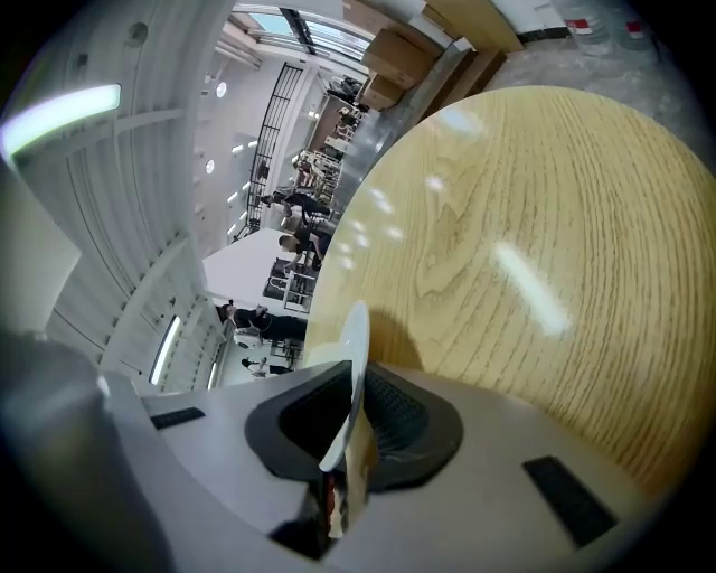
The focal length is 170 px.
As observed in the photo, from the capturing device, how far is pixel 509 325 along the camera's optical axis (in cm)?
6.4

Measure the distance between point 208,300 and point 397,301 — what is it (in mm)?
4791

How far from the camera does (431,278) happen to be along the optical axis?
119 millimetres

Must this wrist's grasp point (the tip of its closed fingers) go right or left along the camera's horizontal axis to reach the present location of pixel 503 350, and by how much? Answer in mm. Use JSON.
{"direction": "right", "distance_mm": 77}

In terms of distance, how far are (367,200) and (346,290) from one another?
0.512 feet

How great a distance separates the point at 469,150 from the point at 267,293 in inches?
165.78

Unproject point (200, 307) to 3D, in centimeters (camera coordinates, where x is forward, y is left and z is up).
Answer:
(305.0, 362.4, -60.9)

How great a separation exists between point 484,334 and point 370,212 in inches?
8.80

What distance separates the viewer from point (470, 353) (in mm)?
79

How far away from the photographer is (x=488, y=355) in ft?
0.229

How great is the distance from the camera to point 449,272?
106mm

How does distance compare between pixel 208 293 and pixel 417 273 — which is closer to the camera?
pixel 417 273

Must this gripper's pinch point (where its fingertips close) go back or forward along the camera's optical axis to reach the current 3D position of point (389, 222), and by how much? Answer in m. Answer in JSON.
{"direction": "forward", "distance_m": 0.085}

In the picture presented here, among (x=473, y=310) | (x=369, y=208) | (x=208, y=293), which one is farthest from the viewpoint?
(x=208, y=293)

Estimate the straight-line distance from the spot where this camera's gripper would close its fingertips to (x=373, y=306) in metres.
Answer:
0.084

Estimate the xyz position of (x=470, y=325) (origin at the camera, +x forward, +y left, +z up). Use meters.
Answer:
(0.084, -0.063, -0.025)

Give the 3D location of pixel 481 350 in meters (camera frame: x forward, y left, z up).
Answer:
(0.074, -0.065, -0.037)

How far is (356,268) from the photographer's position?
0.247 meters

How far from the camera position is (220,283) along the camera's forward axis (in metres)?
3.427

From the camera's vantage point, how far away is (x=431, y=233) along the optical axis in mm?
128

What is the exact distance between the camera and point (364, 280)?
0.706 feet

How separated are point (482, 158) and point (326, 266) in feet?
1.222

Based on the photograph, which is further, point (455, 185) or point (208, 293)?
point (208, 293)

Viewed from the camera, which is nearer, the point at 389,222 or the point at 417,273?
the point at 417,273

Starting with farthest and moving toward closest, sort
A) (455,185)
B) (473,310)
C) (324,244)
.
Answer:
1. (324,244)
2. (455,185)
3. (473,310)

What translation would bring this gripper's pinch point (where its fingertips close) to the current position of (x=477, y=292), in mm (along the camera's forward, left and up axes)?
(-22, -75, 46)
